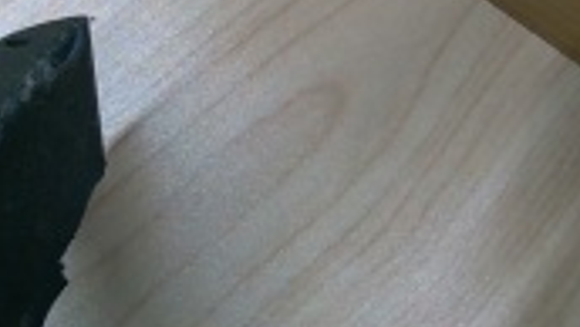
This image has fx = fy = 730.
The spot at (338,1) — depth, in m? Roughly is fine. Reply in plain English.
The spot at (338,1) lies at roughly 0.11 meters from the camera.

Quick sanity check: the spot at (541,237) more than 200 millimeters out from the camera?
nope

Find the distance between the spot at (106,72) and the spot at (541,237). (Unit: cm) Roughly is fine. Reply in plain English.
Measured point to point, the spot at (106,72) and the spot at (541,237) are 7 centimeters apart.

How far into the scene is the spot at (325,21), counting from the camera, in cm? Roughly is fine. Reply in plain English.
From where the picture was taken, the spot at (325,21) is about 11 centimeters away.

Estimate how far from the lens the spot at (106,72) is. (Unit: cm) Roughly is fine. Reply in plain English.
Measured from the camera, the spot at (106,72) is 11 centimeters away.

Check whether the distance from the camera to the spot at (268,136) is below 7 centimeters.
nope

